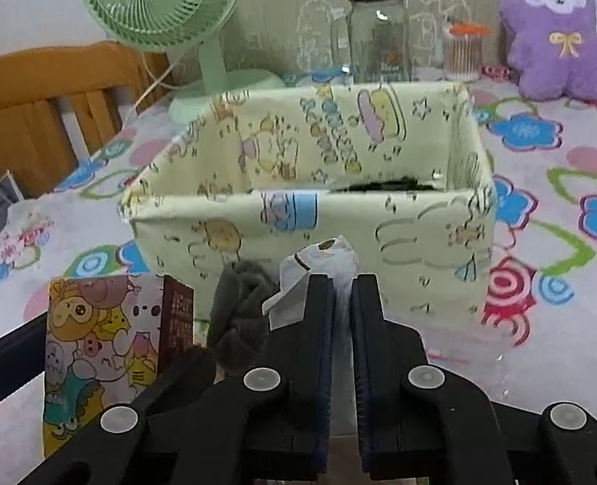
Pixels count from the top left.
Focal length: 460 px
Say which is more distant from the camera: the surface at column 512, row 47 or the surface at column 443, row 138. Answer: surface at column 512, row 47
I need to know: is the purple plush at pixel column 557, row 31 nearer the camera than the dark grey sock at pixel column 240, row 311 is? Reply YES or NO. Answer: NO.
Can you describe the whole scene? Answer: A pale yellow bin with cartoon drawings sits on a table with a colourful floral cloth, with a small cartoon-covered box, a dark grey cloth item and a crumpled white item in front of it. Behind it are a green fan, a clear glass jug, a small container of thin sticks and a purple plush toy. Black gripper fingers come in from the bottom, and a wooden chair is at the left.
Give me the direct distance from the purple plush at pixel column 557, row 31 to the surface at column 443, row 138. Give it in millimetres. Just the number. Answer: 289
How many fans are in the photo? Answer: One fan
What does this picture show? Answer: A black robot gripper reaches over a table with a flowery cover, where a cartoon-patterned fabric bin stands among household items.
